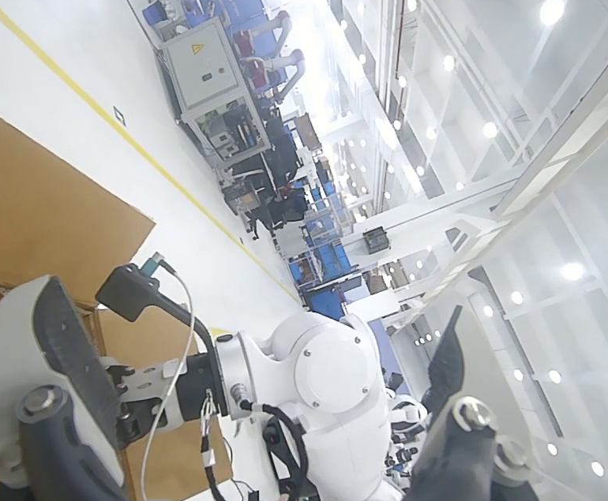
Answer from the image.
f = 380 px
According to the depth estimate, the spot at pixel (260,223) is seven hundred twenty-one centimetres from the camera.
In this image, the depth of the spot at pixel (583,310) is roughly six hundred sixty-two centimetres.
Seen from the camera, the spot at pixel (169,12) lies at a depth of five hundred three centimetres.
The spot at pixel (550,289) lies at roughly seven hundred twenty centimetres from the camera.
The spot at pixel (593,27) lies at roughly four hundred fifty-nine centimetres from the camera.
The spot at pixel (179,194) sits three hundred thirty-seven centimetres from the camera.
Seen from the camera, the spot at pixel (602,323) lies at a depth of six hundred thirty-three centimetres.
